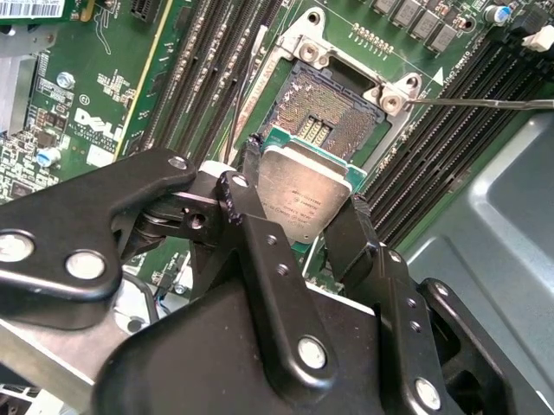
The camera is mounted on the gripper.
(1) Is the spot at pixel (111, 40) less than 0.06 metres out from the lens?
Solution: no
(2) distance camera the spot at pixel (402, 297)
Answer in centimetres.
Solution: ~9.6 centimetres
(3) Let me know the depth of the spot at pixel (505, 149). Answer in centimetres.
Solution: ~17.9 centimetres
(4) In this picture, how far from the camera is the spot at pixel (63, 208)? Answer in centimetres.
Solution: ~6.9 centimetres
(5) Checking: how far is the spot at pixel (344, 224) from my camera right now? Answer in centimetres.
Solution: ~14.5 centimetres
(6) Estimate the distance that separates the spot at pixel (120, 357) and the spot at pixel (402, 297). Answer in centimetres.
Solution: ~7.4 centimetres
